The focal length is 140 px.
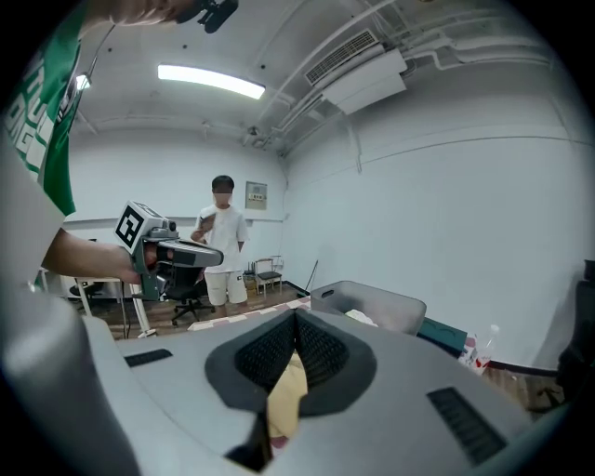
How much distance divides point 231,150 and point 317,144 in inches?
63.72

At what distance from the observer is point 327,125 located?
1961mm

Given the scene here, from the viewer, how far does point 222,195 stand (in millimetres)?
1061

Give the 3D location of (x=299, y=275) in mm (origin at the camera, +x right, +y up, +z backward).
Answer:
(48, -688, -2727)

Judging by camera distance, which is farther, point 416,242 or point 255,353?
point 416,242

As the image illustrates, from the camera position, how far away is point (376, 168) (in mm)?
1447

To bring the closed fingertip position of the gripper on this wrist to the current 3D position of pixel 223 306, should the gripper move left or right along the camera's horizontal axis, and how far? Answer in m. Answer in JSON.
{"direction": "left", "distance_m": 0.769}

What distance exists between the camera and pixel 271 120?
6.705 ft

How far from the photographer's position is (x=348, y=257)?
1854 millimetres

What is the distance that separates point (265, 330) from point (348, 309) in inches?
25.03

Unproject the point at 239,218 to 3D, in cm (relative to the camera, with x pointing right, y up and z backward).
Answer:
(-54.3, 20.7, -125.1)

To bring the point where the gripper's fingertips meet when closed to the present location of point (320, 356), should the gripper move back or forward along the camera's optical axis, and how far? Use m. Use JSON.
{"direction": "back", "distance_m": 0.028}

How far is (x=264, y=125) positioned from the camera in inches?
85.49

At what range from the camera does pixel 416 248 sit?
1.18 metres

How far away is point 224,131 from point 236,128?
0.35m

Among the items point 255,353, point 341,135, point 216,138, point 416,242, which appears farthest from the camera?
point 216,138

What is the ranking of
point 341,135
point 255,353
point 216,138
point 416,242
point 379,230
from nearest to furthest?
point 255,353, point 416,242, point 379,230, point 341,135, point 216,138

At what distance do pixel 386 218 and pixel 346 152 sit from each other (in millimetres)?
1125

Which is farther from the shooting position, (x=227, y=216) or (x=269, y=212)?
(x=269, y=212)

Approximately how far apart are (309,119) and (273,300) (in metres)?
3.27

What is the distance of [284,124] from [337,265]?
247.3cm

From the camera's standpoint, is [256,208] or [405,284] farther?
[256,208]

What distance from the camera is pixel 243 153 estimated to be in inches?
95.13

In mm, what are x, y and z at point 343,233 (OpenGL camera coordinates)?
(645, 100, -1904)

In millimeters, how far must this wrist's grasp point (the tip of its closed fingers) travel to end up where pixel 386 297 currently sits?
532

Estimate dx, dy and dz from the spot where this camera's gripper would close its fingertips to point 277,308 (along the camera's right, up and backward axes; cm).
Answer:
(-11.2, -35.1, -68.5)

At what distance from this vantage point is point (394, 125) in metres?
1.18
